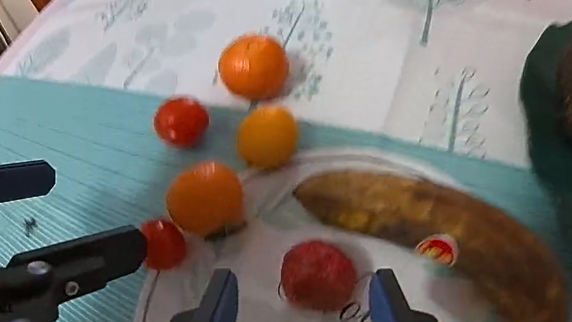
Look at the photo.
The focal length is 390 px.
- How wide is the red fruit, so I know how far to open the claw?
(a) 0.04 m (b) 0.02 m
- a
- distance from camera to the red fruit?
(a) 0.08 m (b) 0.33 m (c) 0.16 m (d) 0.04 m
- c
